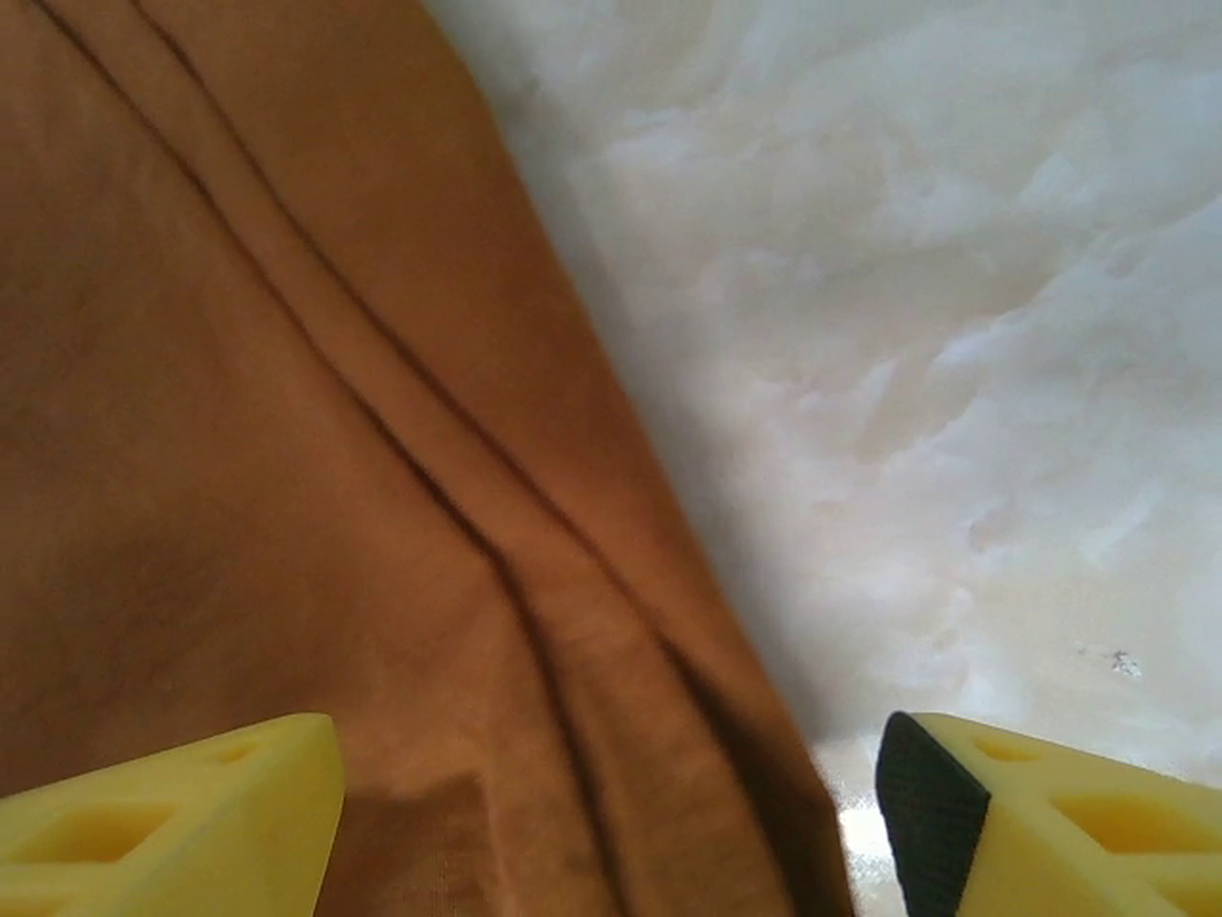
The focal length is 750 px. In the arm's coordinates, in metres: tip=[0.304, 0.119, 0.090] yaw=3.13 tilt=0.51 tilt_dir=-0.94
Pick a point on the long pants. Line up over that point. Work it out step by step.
Long pants: pixel (249, 440)
Where the gripper would land: (722, 611)
Error right in the picture ~ -0.125 m
Error up in the picture ~ 0.038 m
Picture right, in the arm's axes = (cos(yaw), sin(yaw)) = (cos(3.13), sin(3.13)) = (-1.000, 0.012)
Picture up, in the arm's axes = (-sin(yaw), cos(yaw)) = (-0.012, -1.000)
Move = error right * picture right + error up * picture up = -0.125 * (-1.000, 0.012) + 0.038 * (-0.012, -1.000) = (0.125, -0.040) m
New position = tip + move = (0.304, 0.119) + (0.125, -0.040) = (0.429, 0.079) m
Length of the move = sqrt(0.125**2 + (-0.040)**2) = 0.131 m
Lined up before the move (within 0.02 m)? 0.131 >= 0.02, so no
